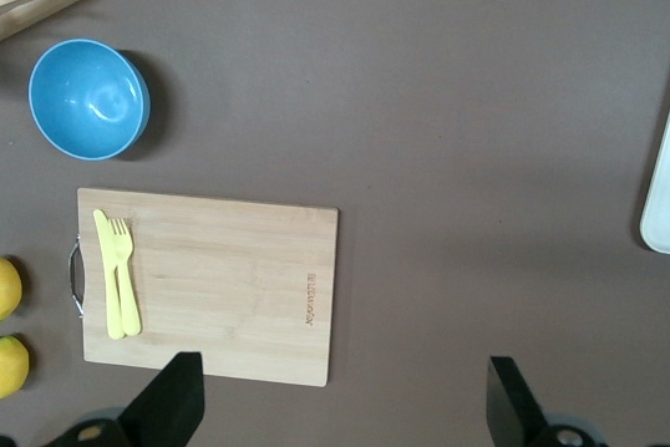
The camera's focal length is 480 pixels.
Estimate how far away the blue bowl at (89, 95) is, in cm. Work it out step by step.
Physical size ≈ 13.0 cm
Edges: (47, 139), (126, 60)
Size in pixels = √((126 - 47)² + (139 - 60)²) = 112 px
Depth = focal length · physical size / size in pixels = 480 · 13.0 / 112 = 55.7 cm
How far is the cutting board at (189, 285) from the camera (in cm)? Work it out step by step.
Physical size ≈ 32.2 cm
Edges: (85, 277), (331, 297)
Size in pixels = √((331 - 85)² + (297 - 277)²) = 247 px
Depth = focal length · physical size / size in pixels = 480 · 32.2 / 247 = 62.6 cm
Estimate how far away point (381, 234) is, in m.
0.61
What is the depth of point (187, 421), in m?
0.14
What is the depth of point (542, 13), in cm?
55.2
